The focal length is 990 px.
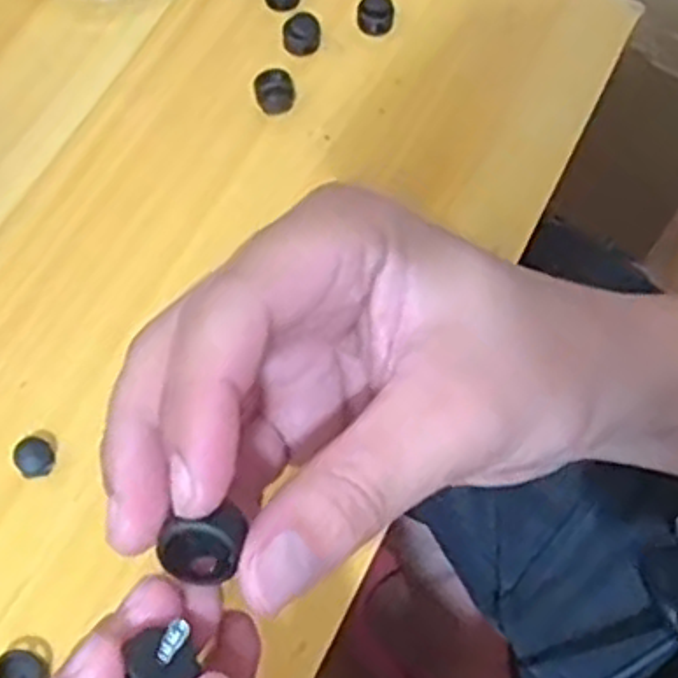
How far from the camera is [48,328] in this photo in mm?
389

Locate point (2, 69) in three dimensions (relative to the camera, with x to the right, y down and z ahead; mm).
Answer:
(-151, -121, 446)

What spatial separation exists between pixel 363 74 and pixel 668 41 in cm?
42.3

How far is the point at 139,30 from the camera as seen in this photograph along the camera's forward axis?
456 millimetres

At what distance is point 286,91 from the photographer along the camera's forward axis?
43.2 cm

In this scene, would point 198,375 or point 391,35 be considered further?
point 391,35

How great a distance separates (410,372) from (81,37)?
0.311m

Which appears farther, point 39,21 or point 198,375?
point 39,21

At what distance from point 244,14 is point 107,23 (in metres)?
0.063

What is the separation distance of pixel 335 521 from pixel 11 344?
0.750 ft

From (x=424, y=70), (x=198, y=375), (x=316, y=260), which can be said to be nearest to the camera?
(x=198, y=375)

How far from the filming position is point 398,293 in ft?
0.727

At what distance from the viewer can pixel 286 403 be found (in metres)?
0.243

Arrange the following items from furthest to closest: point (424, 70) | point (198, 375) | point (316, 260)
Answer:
point (424, 70) → point (316, 260) → point (198, 375)

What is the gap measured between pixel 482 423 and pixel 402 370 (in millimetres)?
21

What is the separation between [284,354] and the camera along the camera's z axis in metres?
0.238

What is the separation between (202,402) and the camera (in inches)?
7.46

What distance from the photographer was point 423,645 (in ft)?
2.462

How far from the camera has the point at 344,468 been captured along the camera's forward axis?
0.201 metres

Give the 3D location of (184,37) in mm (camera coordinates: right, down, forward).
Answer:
(-71, -138, 454)

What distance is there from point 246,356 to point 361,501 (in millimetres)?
38

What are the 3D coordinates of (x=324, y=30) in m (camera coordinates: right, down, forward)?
(-0.007, -0.143, 0.460)

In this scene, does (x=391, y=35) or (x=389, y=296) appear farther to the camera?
(x=391, y=35)
